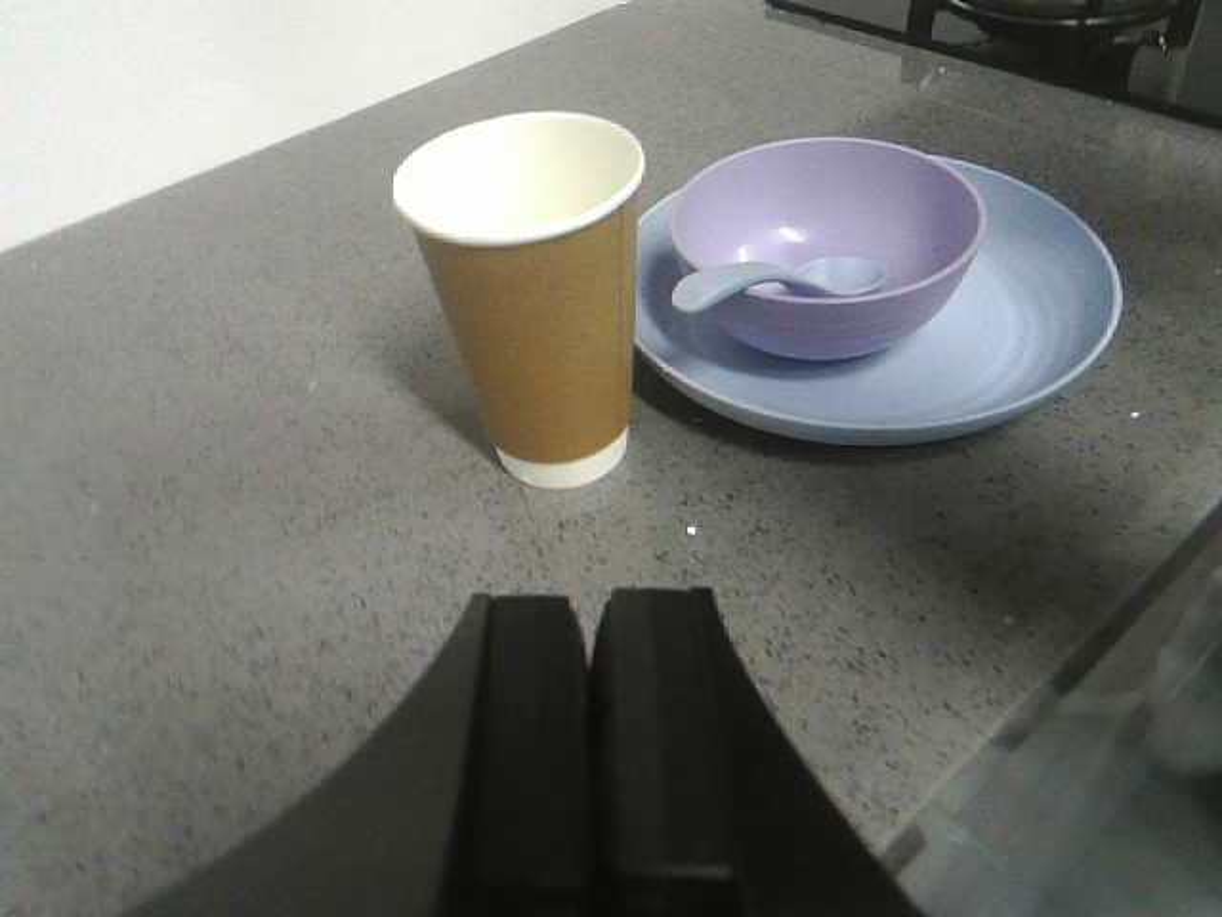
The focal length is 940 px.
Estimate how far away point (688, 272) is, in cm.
41.1
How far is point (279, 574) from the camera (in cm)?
37.8
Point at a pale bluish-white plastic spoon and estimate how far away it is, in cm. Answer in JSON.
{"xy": [842, 276], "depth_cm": 47.1}
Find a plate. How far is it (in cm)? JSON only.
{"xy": [1033, 316], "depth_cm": 43.3}
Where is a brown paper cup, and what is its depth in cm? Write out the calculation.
Pixel: (520, 201)
Edge pixels: (504, 465), (521, 116)
Size in the image = sqrt((521 - 504)**2 + (465 - 116)**2) = 349 px
Actual size ~ 14.1 cm
Distance from the camera = focal length * actual size / size in the image = 940 * 14.1 / 349 = 38.0 cm
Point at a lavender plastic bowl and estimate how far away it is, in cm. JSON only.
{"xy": [791, 201], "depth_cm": 47.6}
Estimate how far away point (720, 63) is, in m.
0.695
